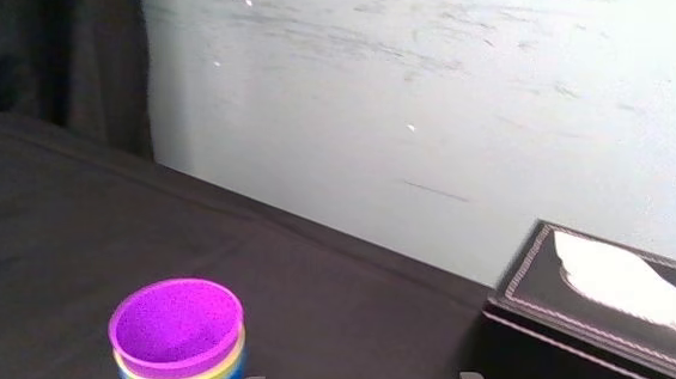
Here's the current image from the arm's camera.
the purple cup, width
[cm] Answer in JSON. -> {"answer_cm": 6.3}
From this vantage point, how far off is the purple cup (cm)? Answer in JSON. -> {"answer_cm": 26.6}
